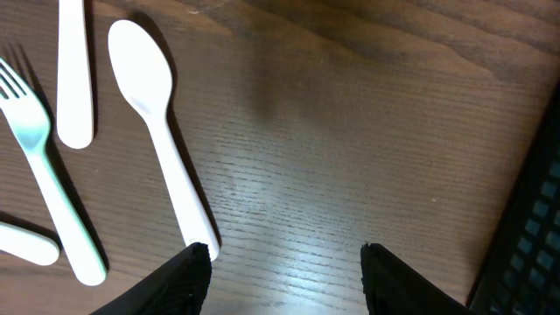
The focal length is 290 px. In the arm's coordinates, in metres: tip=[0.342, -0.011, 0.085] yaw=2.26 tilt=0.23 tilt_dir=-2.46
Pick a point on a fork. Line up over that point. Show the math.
Fork: at (22, 108)
Where the gripper would land: (280, 176)
Gap right in the image ≈ -0.162 m
Gap up in the image ≈ 0.043 m
Image right, in the arm's axes = (cos(yaw), sin(yaw)) = (cos(2.26), sin(2.26)) = (-0.636, 0.772)
Image up, in the arm's axes = (-sin(yaw), cos(yaw)) = (-0.772, -0.636)
Move = gap right * image right + gap up * image up = -0.162 * (-0.636, 0.772) + 0.043 * (-0.772, -0.636) = (0.070, -0.152) m
Target = tip + move = (0.342, -0.011) + (0.070, -0.152) = (0.412, -0.163) m
Length of the move = sqrt(0.070^2 + (-0.152)^2) = 0.167 m
Lined up before the move (within 0.02 m)? 0.167 >= 0.02, so no
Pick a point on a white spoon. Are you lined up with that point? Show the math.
White spoon: at (26, 244)
Where the gripper would land: (280, 176)
Gap right in the image ≈ -0.180 m
Gap up in the image ≈ -0.053 m
Image right, in the arm's axes = (cos(yaw), sin(yaw)) = (cos(2.26), sin(2.26)) = (-0.636, 0.772)
Image up, in the arm's axes = (-sin(yaw), cos(yaw)) = (-0.772, -0.636)
Move = gap right * image right + gap up * image up = -0.180 * (-0.636, 0.772) + (-0.053) * (-0.772, -0.636) = (0.155, -0.105) m
Target = tip + move = (0.342, -0.011) + (0.155, -0.105) = (0.497, -0.116) m
Length of the move = sqrt(0.155^2 + (-0.105)^2) = 0.187 m
Lined up (within 0.02 m)? 0.187 >= 0.02, so no
